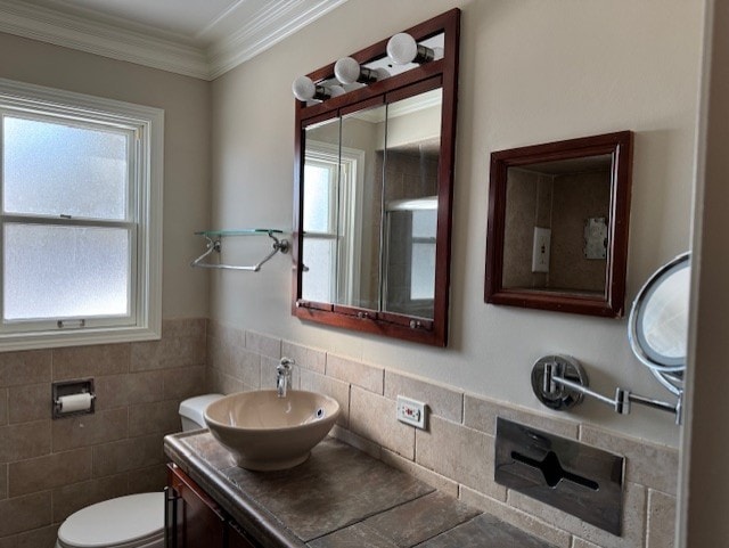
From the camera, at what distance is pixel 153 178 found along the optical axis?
2.58m

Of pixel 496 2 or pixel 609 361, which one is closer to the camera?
pixel 609 361

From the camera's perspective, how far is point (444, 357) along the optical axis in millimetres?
1494

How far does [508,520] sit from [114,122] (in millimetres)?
2412

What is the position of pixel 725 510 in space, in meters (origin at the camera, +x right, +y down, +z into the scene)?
(0.27, 0.18, 0.39)

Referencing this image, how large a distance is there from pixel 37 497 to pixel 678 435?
2.58m

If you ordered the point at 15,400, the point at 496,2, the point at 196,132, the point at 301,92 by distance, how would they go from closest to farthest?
the point at 496,2
the point at 301,92
the point at 15,400
the point at 196,132

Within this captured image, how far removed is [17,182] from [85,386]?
0.99 meters

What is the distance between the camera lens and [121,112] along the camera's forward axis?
2467 millimetres

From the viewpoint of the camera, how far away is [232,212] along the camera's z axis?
2557mm

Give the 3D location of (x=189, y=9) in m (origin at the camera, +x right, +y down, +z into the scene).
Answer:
(-0.77, -1.16, 2.24)

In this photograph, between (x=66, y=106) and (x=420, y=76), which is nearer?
(x=420, y=76)

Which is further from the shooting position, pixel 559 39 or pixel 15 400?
pixel 15 400

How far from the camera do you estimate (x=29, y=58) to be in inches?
88.0

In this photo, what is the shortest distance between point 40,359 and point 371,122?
184cm

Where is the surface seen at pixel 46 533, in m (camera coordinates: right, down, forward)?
(-1.47, 1.20, 2.35)

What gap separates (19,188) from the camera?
7.59 feet

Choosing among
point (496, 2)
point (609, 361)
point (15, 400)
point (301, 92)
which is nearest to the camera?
point (609, 361)

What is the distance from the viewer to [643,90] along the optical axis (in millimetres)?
1070

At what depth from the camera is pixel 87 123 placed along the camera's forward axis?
2.45 meters

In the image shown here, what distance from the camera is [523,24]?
1.30m

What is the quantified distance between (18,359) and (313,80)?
1.78 m

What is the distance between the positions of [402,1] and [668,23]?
2.80 feet
